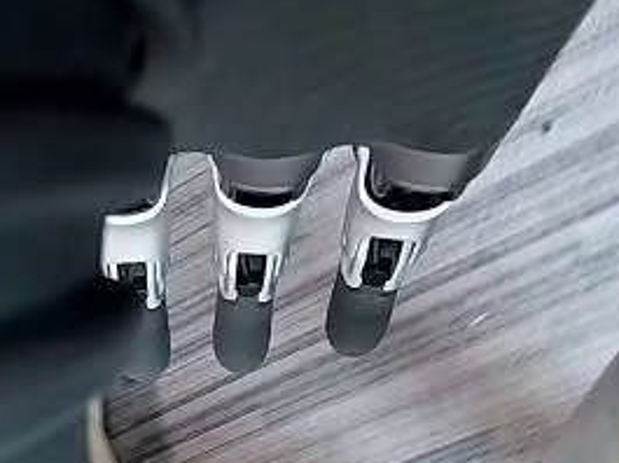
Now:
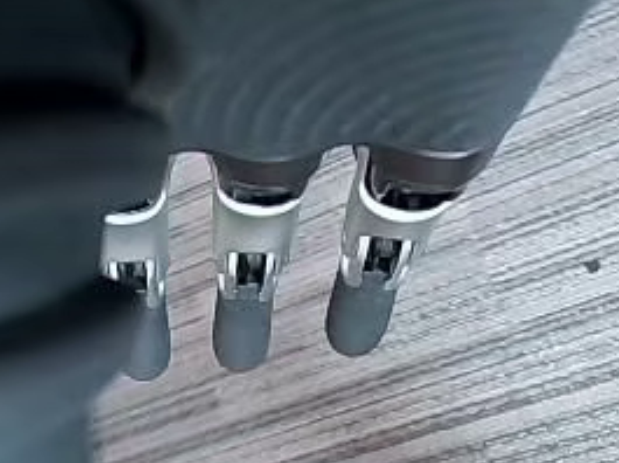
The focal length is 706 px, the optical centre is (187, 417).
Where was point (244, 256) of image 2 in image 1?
on the gripper
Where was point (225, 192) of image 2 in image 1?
on the gripper
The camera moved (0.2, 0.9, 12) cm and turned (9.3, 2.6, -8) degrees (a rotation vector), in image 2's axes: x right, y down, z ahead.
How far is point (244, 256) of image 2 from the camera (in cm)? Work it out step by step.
Match in image 1: it moves with the camera, so can't triangulate
Depth by eye ~ 16.3 cm
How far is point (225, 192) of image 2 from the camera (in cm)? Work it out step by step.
Match in image 1: it moves with the camera, so can't triangulate
Depth by eye ~ 14.4 cm
